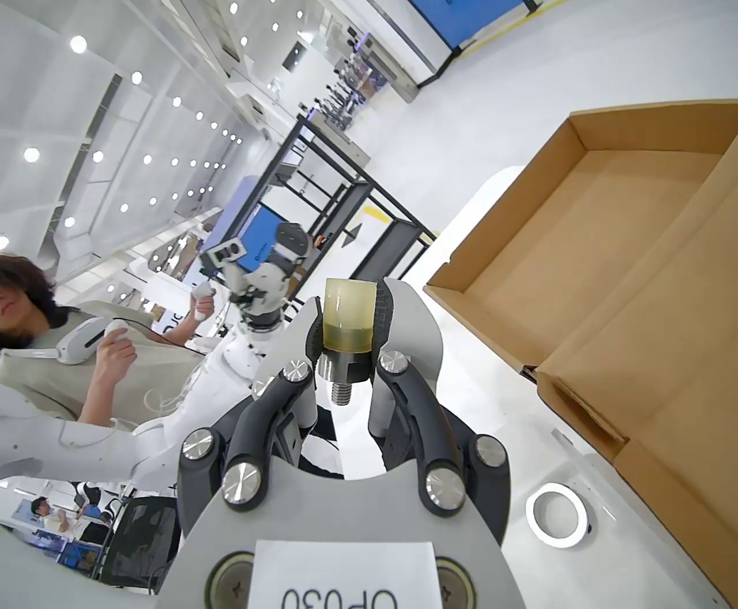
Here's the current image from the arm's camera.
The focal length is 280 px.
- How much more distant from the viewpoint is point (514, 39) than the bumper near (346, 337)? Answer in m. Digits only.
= 2.13
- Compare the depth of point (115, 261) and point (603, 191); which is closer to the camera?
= point (603, 191)
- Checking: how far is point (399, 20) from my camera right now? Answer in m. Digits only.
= 3.01
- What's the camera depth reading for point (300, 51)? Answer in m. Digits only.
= 4.10
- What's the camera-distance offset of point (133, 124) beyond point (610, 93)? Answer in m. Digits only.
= 2.46
